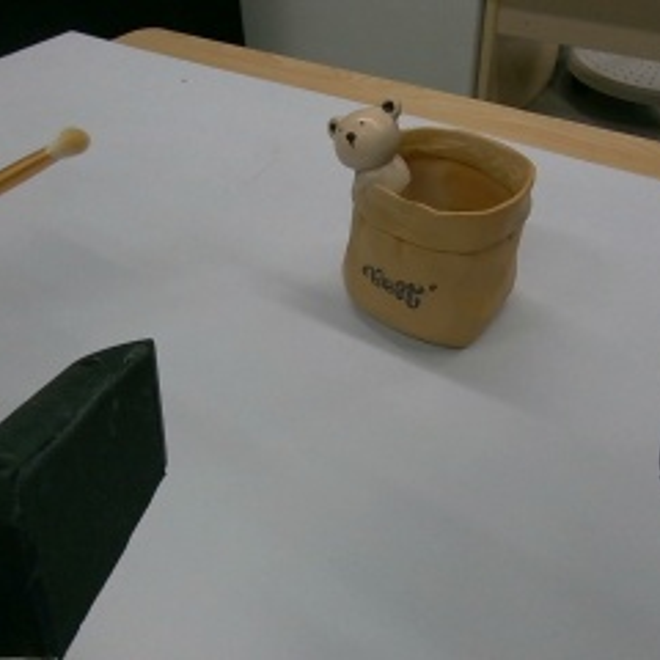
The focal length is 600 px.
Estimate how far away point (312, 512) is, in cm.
22.7
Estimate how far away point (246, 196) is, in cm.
38.9
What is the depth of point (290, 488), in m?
0.235
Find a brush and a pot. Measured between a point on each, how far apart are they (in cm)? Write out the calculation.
Brush: at (26, 166), depth ≈ 21.4 cm
Pot: at (438, 240), depth ≈ 24.1 cm
Gap in the image plane ≈ 15.4 cm
Depth gap = 24.1 - 21.4 = 2.7 cm
Distance = sqrt(gap in the image plane^2 + depth gap^2) = sqrt(15.4^2 + 2.7^2) = 15.6 cm
